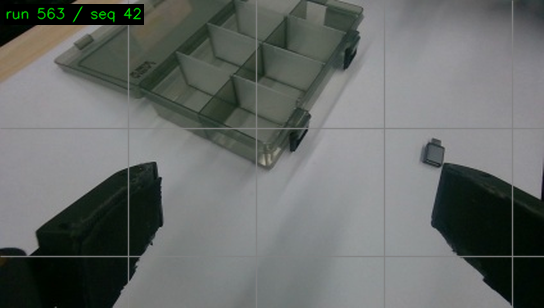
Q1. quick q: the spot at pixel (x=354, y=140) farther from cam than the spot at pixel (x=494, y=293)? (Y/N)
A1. Y

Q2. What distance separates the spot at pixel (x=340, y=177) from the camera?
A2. roughly 234 mm

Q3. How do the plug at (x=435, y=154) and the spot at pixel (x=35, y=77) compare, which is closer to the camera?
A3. the plug at (x=435, y=154)

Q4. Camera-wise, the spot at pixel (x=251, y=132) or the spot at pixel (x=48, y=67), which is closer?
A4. the spot at pixel (x=251, y=132)

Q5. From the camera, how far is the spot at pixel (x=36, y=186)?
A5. roughly 235 mm

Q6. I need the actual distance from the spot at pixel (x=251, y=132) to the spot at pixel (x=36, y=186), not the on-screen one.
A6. roughly 188 mm

